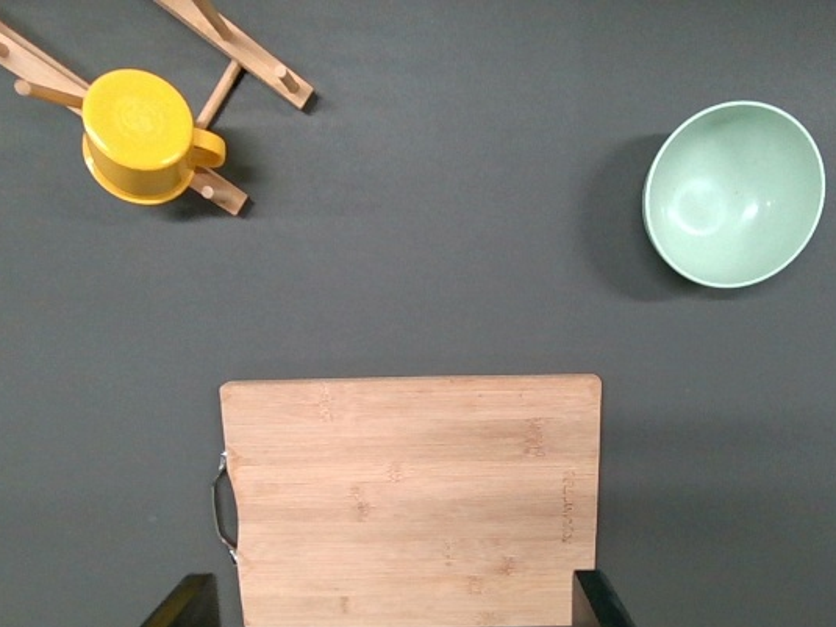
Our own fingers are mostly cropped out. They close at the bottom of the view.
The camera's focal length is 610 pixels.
1. Suppose you drive the end effector forward by 20 cm. Would you still come up short of the wooden cutting board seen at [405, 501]?
Options: Yes | No
Yes
